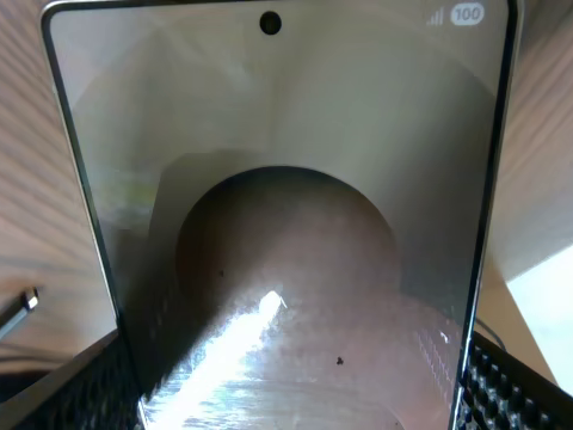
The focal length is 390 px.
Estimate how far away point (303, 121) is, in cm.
6.8
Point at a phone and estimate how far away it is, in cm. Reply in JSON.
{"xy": [284, 124], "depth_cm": 6.8}
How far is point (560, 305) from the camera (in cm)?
76.6
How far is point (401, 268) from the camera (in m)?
0.078
